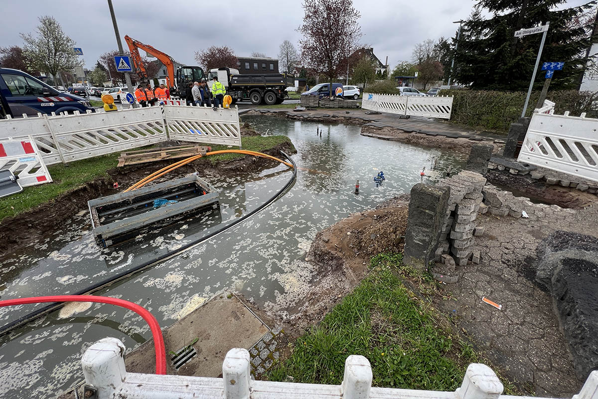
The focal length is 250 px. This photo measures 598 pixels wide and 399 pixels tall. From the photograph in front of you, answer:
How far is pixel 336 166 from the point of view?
7754 mm

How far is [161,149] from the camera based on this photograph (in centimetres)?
743

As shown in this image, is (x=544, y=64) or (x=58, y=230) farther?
(x=544, y=64)

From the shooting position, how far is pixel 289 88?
40.5 meters

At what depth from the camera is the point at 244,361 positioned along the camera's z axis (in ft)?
3.03

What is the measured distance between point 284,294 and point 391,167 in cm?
583

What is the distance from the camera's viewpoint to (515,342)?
2.22 m

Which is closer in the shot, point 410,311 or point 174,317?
point 410,311

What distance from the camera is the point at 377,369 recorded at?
6.27 feet

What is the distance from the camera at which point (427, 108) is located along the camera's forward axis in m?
14.3

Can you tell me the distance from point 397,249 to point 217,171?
5.25m

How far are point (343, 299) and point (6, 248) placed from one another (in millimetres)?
4994

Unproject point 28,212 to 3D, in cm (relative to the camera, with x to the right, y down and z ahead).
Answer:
(-444, 22, 416)

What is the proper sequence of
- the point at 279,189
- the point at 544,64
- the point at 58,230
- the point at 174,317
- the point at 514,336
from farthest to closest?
the point at 544,64 → the point at 279,189 → the point at 58,230 → the point at 174,317 → the point at 514,336

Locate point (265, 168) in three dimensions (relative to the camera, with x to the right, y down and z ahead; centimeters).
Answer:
(-98, -90, 748)

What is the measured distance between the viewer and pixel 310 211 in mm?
5129

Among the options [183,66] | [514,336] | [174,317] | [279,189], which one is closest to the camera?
[514,336]

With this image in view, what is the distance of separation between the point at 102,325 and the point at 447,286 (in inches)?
149

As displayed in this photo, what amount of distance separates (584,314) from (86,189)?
24.6 ft

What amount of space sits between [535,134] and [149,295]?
8.29 metres

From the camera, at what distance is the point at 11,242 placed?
3887mm

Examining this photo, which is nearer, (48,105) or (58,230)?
(58,230)

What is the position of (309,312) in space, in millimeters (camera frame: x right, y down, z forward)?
(114, 1199, 2695)
